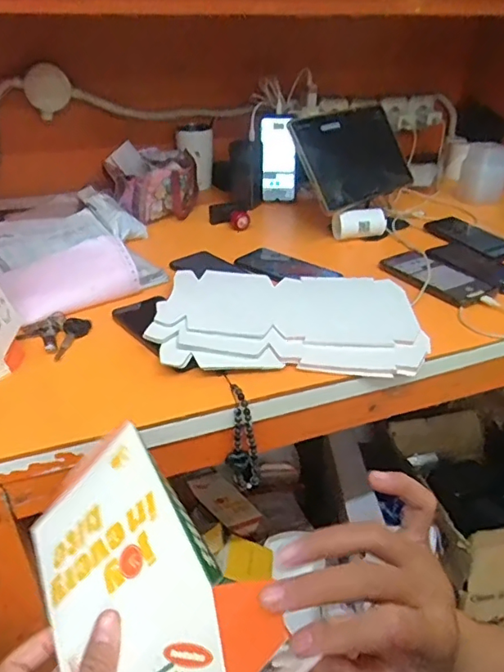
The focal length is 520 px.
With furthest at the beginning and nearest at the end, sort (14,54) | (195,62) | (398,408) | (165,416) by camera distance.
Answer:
(195,62)
(14,54)
(398,408)
(165,416)

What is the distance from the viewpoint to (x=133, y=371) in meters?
0.608

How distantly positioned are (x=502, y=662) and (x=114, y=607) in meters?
0.217

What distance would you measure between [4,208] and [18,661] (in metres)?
0.898

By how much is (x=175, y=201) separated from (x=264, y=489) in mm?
687

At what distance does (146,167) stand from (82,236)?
0.200m

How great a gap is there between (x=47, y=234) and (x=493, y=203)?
91.1cm

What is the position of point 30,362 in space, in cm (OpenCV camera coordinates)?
(-25.6, 3.1, 60.6)

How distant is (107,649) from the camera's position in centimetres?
26.5

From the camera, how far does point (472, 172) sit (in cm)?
112.2

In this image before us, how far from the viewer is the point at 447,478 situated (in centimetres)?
103.4

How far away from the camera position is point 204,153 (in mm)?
1144

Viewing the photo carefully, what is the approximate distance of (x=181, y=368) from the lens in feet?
1.887

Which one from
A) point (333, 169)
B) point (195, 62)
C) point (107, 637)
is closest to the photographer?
point (107, 637)

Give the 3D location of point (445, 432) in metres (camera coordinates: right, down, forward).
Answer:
(0.451, 0.226, 1.222)

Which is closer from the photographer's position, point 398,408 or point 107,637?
point 107,637

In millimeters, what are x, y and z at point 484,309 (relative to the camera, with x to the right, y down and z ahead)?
(318, -36, 716)

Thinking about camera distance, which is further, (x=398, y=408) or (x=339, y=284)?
(x=339, y=284)

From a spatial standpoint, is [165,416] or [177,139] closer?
[165,416]

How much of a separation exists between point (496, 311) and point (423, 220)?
35.9 centimetres

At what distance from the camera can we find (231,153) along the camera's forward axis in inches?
43.34

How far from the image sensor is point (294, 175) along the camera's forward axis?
1.104m

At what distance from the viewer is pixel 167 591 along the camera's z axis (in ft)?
0.871
